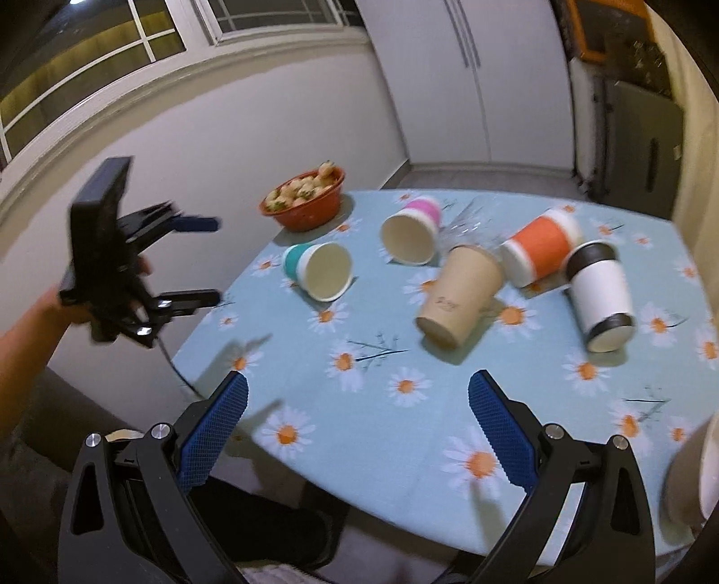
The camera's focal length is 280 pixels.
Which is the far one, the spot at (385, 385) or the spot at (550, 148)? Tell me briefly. The spot at (550, 148) is more distant.
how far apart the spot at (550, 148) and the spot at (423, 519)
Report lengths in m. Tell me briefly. 1.638 m
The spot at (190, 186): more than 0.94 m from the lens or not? No.
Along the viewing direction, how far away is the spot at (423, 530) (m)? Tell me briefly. Roughly 0.152 m.
